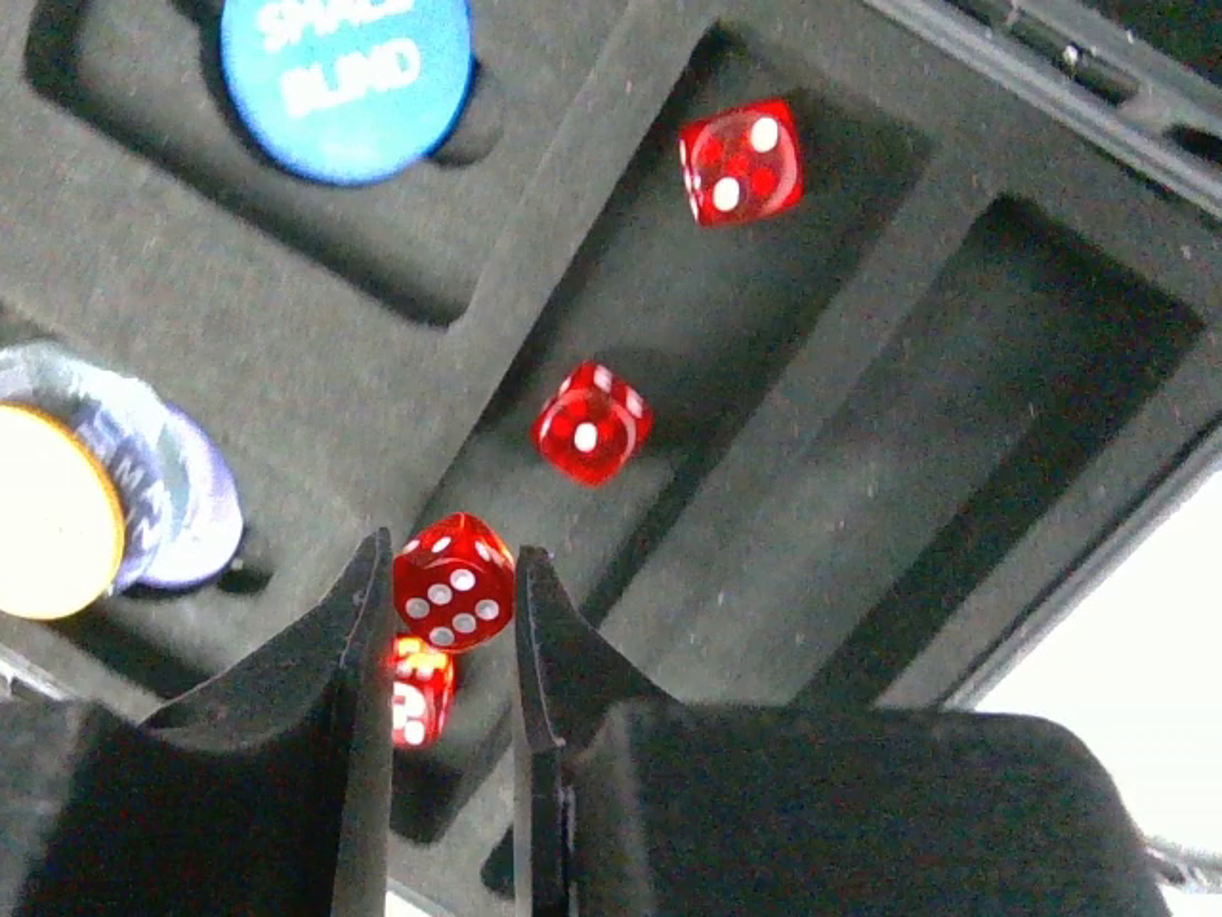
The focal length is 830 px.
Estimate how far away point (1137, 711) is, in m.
0.20
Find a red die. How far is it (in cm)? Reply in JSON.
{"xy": [739, 148], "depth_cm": 13.6}
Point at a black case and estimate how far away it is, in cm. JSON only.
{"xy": [953, 362], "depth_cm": 15.6}
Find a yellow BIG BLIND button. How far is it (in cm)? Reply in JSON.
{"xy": [21, 514], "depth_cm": 17.6}
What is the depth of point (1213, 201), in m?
0.12
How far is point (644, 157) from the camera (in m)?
0.15
